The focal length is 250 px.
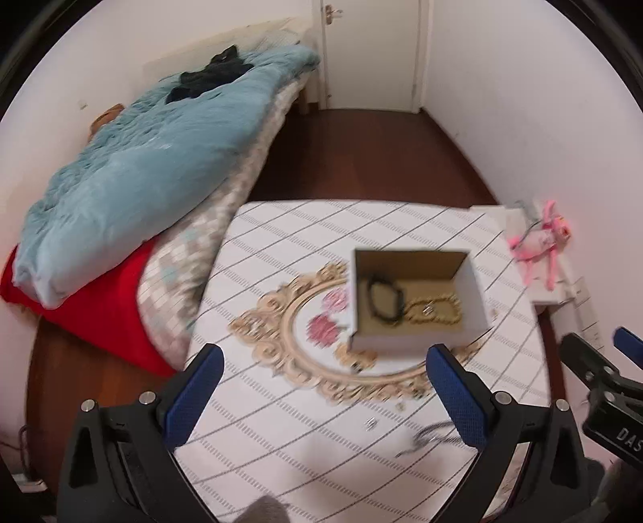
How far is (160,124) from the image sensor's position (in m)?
0.655

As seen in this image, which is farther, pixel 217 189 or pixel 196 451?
pixel 217 189

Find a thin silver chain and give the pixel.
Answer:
[430, 437]

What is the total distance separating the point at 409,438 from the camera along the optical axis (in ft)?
0.785

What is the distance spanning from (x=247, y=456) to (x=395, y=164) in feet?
4.843

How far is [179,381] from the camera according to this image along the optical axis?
74 mm

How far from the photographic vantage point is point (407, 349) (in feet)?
0.965

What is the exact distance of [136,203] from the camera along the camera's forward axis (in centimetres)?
32.0

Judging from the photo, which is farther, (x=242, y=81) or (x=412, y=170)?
(x=412, y=170)

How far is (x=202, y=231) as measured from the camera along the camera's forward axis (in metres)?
0.436

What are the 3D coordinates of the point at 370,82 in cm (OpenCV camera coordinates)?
(40.1, -163.6, 162.8)

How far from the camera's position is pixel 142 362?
411 millimetres

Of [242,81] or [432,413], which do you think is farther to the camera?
[242,81]

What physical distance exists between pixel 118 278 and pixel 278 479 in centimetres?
39.7

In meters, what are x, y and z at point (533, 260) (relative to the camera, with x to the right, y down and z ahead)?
(0.764, -0.045, 0.658)

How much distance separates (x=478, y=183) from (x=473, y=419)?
4.879 feet

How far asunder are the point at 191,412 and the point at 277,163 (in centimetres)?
148.3

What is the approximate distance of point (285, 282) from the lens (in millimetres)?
373
